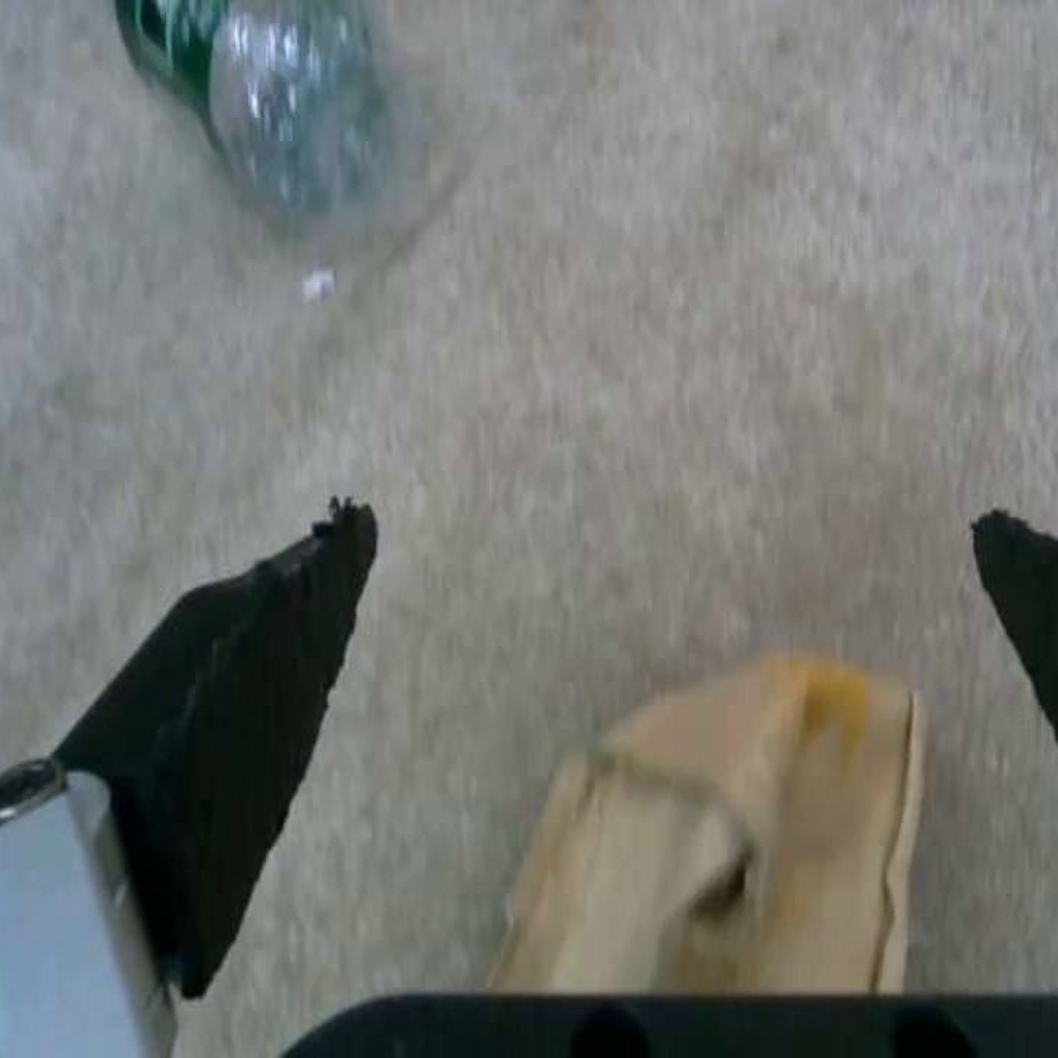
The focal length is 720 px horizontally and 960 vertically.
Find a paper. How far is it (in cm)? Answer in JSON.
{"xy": [736, 838], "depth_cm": 12.6}
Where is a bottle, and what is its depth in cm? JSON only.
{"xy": [259, 88], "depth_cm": 20.9}
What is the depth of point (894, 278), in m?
0.233
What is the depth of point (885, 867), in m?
0.155
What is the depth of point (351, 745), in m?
0.200
